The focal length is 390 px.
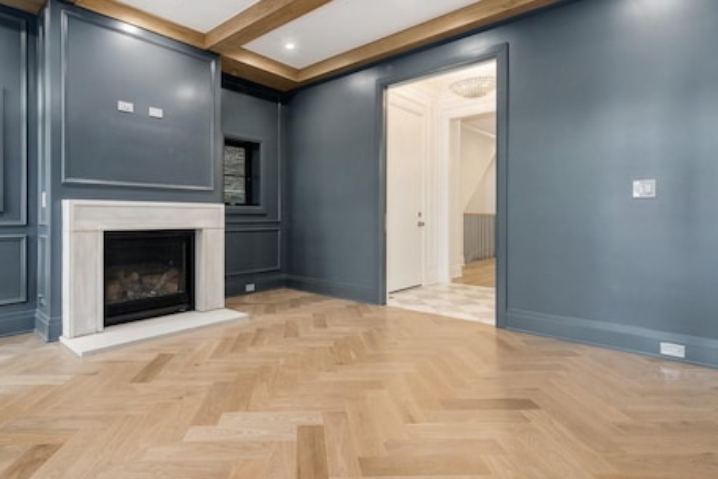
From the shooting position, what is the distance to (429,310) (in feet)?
14.2

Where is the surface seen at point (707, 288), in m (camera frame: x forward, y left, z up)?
(2.95, -2.31, -0.31)

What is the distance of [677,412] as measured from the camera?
226 cm

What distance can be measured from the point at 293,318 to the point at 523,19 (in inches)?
136

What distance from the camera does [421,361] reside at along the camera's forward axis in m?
2.82

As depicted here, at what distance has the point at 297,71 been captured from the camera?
16.0 feet

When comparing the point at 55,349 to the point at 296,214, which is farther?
the point at 296,214

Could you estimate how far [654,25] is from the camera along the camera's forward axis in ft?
9.86

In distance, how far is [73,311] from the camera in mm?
2908

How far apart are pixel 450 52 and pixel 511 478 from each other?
3595 mm

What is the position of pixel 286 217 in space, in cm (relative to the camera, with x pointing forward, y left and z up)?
(542, 107, 32)

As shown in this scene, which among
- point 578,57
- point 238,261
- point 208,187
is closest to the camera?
point 578,57

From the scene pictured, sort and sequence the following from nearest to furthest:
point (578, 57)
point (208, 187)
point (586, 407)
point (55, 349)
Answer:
point (586, 407) < point (55, 349) < point (578, 57) < point (208, 187)

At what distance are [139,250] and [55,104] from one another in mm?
1446

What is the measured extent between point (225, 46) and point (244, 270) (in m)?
2.70

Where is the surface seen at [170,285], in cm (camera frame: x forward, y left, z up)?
(383, 198, -47)

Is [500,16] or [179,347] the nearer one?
[179,347]

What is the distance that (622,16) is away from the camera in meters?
3.10

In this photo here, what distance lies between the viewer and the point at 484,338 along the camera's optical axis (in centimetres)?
341

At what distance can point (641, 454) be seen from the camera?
184 centimetres

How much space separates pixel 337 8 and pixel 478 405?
3328 millimetres

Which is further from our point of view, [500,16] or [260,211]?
[260,211]

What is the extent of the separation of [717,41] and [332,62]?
330 cm
